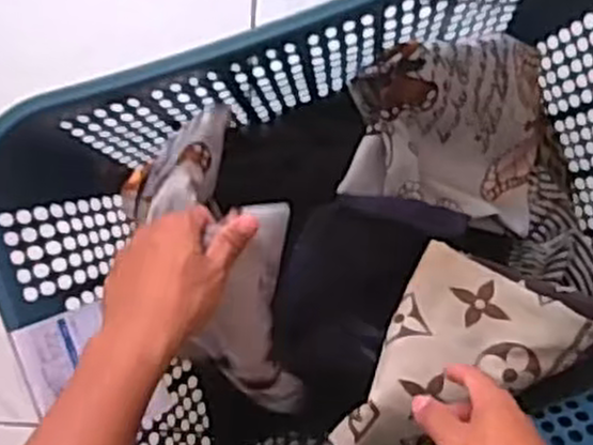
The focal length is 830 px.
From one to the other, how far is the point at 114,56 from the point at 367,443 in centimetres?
53.0

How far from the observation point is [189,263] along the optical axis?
575mm

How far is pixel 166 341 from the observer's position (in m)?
0.545

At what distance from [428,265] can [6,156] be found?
370 millimetres

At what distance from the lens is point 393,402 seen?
708mm

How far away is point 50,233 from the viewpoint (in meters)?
0.738

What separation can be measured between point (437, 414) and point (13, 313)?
326mm

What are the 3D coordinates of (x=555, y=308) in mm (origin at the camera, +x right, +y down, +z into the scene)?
(232, 77, 735)

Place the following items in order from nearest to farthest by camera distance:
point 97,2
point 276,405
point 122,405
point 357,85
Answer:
point 122,405, point 276,405, point 357,85, point 97,2

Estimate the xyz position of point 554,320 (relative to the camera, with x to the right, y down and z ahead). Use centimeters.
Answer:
(23.1, 8.8, 73.4)

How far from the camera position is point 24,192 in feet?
2.282

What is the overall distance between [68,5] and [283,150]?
29.7 cm

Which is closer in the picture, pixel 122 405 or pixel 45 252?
pixel 122 405

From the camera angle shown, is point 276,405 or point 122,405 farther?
point 276,405

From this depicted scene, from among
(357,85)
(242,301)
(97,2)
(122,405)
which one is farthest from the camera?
(97,2)

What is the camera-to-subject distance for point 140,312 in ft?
1.822

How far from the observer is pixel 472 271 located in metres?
0.751

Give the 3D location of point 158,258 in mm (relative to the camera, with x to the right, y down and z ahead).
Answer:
(-95, 25, 584)

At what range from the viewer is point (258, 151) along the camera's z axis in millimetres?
888

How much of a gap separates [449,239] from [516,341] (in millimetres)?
118

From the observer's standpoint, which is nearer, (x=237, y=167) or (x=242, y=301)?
(x=242, y=301)

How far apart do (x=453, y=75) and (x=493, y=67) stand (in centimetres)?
4.9

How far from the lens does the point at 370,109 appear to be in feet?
2.811
